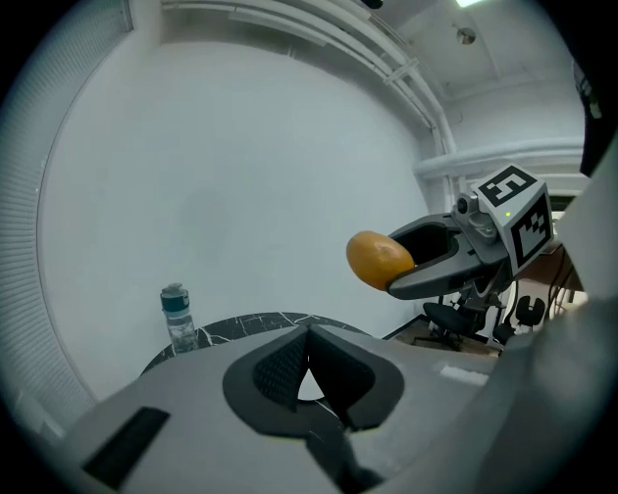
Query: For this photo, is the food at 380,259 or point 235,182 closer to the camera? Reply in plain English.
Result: Going with the food at 380,259.
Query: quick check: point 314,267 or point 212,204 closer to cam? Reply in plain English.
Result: Closer: point 212,204
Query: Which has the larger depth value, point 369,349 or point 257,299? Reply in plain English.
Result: I'd go with point 257,299.
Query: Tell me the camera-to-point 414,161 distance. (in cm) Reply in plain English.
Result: I'd estimate 152.5 centimeters.
